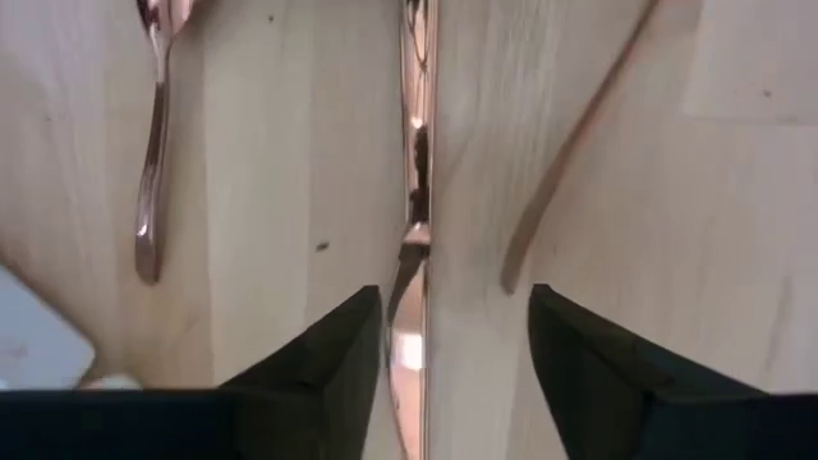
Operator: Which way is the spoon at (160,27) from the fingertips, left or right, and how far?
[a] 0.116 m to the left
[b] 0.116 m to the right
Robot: a
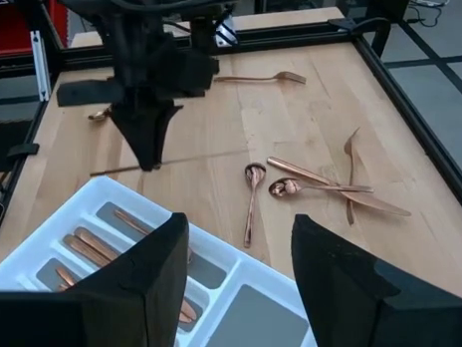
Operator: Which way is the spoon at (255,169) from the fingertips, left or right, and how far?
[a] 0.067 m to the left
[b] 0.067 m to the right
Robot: b
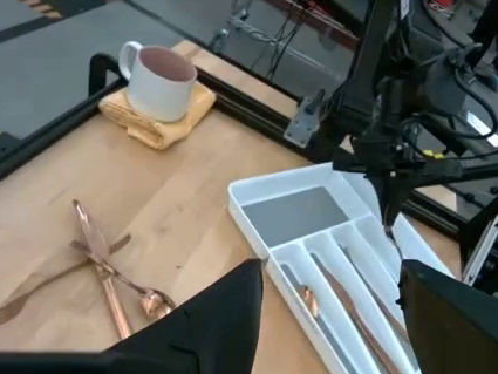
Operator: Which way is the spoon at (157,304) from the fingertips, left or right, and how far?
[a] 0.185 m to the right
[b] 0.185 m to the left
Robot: b
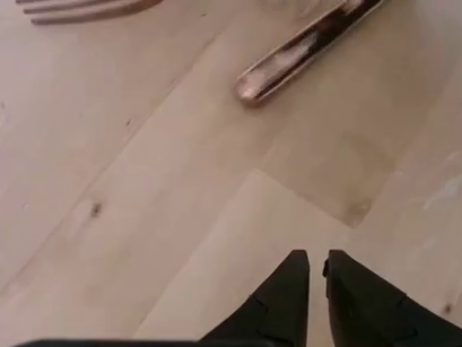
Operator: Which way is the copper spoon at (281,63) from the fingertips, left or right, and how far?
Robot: 0.012 m to the left
